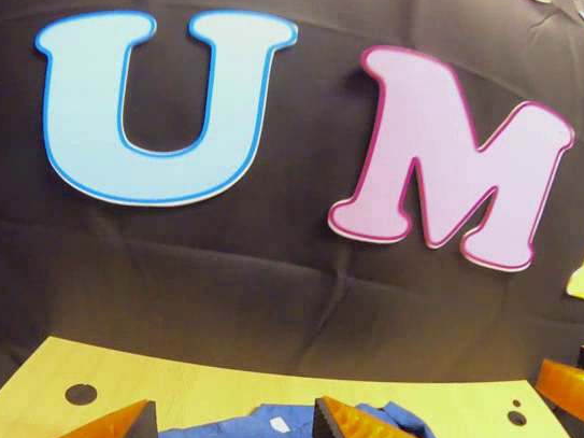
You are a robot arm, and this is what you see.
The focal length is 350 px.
- the spot at [75, 126] camera range (cm): 37.2
- distance from camera to the spot at [61, 245] (cm): 43.0
- measured depth of the spot at [359, 292] (cm): 51.5
- lens-to-spot at [194, 262] distance (cm): 46.4
- the spot at [117, 114] distance from lens (cm): 37.7
- which farther the spot at [326, 47] or the spot at [288, 270]: spot at [288, 270]
